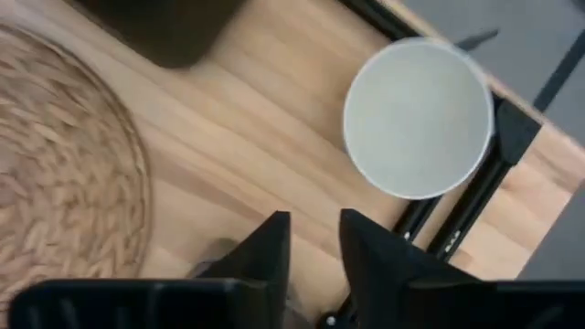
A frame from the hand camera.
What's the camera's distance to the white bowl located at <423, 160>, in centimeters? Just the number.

30.9

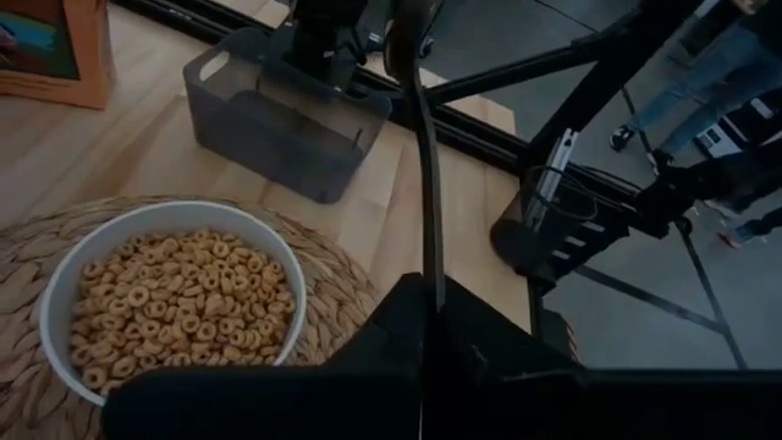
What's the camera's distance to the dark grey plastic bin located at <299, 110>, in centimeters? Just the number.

51.2

